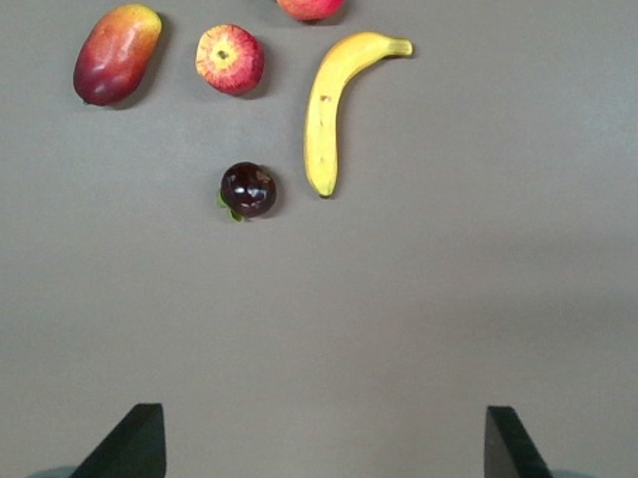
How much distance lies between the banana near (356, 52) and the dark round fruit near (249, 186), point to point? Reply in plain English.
Close to 18.2cm.
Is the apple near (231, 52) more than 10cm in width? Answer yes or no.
No.
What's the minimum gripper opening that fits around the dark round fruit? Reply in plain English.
It's about 5.8cm across.
